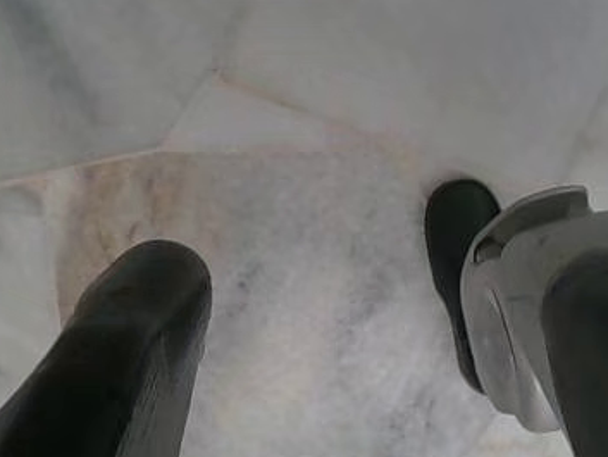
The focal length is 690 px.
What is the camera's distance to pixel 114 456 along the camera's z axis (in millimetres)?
63

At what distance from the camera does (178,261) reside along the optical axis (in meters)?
0.099

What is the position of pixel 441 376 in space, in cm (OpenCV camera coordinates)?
(12.5, 13.5, 61.9)

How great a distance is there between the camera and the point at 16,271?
0.643 m

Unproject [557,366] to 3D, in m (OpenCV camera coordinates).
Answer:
(0.037, 0.020, 0.098)

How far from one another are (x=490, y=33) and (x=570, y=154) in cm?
12.3

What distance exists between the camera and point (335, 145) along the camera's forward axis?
59.9cm

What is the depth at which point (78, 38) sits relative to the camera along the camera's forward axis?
0.606m

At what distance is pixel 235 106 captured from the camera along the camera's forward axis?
604 millimetres

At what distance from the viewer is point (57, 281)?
641 mm

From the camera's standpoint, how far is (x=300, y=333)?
2.055 feet

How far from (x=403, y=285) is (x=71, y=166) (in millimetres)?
314

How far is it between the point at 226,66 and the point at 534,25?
0.857ft

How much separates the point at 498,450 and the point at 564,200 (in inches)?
14.25

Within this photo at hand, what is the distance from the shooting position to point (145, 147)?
614 millimetres

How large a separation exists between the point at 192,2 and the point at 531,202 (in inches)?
14.47

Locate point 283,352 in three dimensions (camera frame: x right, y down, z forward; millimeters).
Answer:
(-19, 114, 631)

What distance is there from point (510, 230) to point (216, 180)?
0.326m
